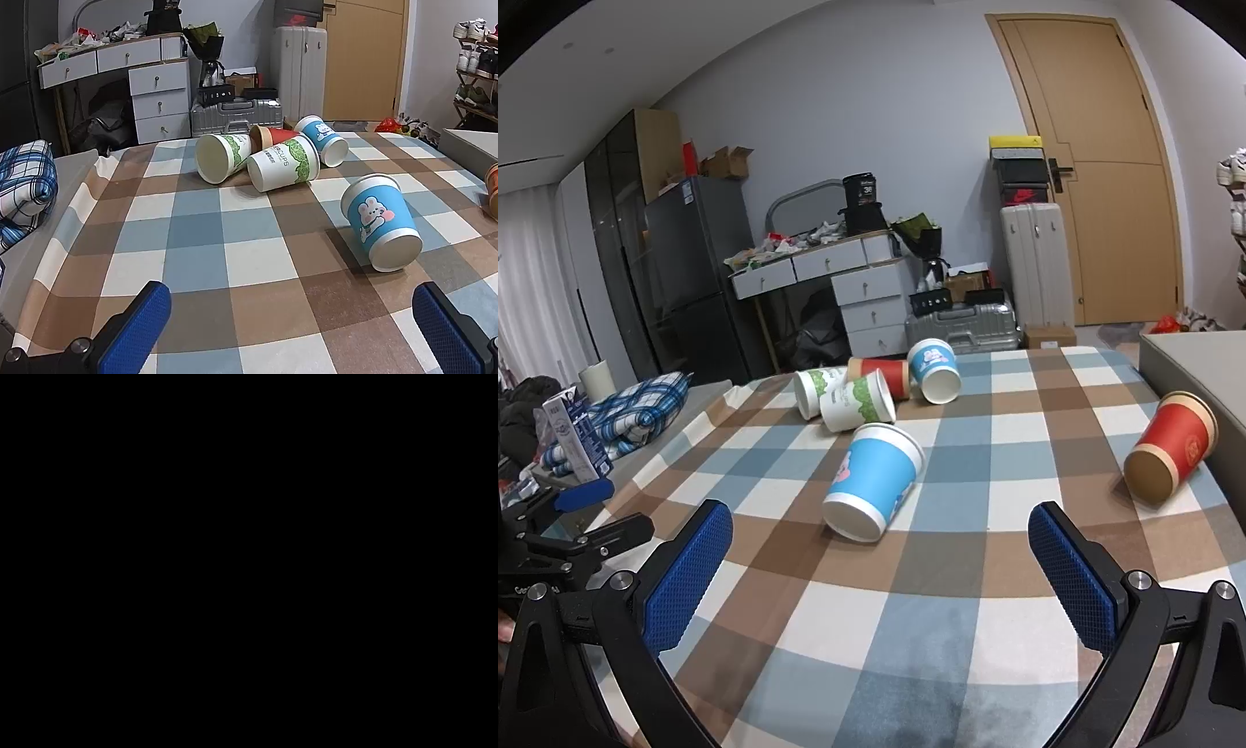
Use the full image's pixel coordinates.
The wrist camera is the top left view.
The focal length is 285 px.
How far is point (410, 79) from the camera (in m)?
2.176
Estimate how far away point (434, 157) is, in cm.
55.5
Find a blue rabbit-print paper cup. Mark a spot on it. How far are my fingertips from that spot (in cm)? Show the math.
Where the fingertips would meet: pixel (290, 278), depth ≈ 13.1 cm
Blue rabbit-print paper cup: pixel (382, 221), depth ≈ 24.8 cm
Forward = object depth − fingertip depth = 24.8 − 13.1 = 11.7 cm
Right of the fingertips ≈ 8.2 cm
Down from the fingertips ≈ -1.9 cm
Total distance = √(forward² + right² + down²) = √(11.7² + 8.2² + (-1.9)²) = 14.4 cm
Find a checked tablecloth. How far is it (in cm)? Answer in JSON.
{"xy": [246, 258], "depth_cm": 27.4}
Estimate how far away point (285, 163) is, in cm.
36.4
